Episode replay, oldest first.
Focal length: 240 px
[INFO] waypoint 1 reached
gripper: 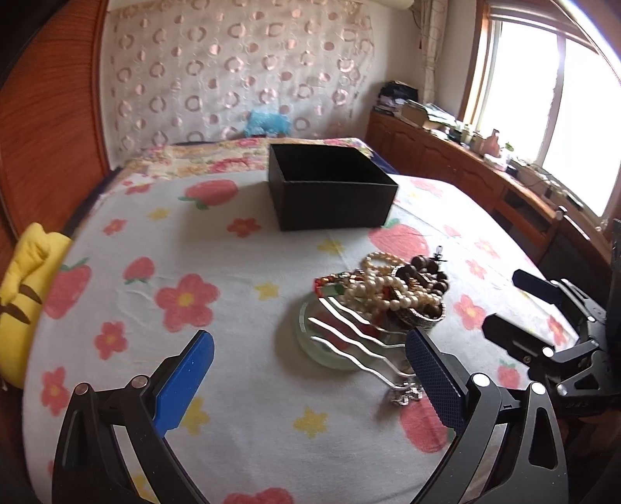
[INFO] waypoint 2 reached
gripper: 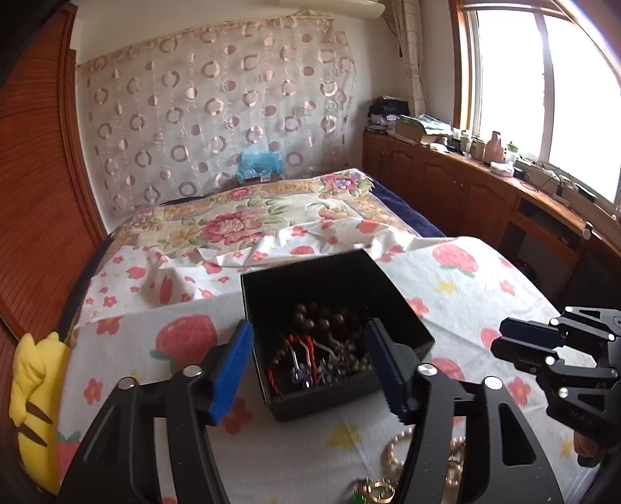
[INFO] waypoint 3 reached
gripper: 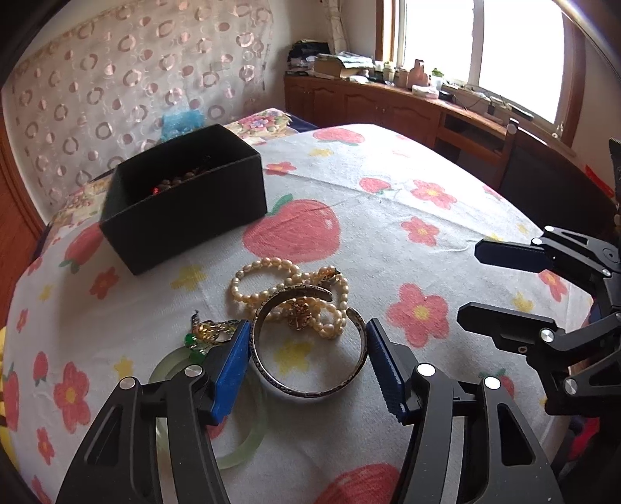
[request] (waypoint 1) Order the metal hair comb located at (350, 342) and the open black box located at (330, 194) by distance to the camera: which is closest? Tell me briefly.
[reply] The metal hair comb, it seems.
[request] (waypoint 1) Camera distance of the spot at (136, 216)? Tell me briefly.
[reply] The depth is 24.2 cm.
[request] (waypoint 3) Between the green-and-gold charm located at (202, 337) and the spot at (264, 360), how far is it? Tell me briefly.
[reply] Somewhere around 3.6 cm.
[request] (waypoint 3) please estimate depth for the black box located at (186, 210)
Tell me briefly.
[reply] Roughly 15.0 cm from the viewpoint.
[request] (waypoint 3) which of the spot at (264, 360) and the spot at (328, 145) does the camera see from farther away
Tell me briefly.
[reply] That would be the spot at (328, 145).
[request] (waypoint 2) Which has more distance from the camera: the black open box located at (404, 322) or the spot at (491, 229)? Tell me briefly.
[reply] Probably the spot at (491, 229).
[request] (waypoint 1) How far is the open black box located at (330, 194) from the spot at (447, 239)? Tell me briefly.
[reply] Just about 17.7 cm.
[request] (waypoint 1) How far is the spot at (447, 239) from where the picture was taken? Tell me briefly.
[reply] Approximately 28.2 cm.
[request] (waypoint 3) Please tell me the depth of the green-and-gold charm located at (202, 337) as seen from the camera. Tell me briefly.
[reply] 11.7 cm from the camera.
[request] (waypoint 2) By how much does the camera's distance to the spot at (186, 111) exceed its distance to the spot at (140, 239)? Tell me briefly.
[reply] 51.0 cm behind.
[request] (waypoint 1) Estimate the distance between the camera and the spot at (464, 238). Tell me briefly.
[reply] 29.5 cm.
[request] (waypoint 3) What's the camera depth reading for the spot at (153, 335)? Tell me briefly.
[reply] The spot at (153, 335) sits about 12.6 cm away.
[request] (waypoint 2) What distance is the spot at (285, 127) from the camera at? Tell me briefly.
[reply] Somewhere near 174.7 cm.
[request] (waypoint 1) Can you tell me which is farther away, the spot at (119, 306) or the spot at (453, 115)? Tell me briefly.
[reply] The spot at (453, 115) is deeper.
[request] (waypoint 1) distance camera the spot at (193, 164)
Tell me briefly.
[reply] The depth is 102.2 cm.
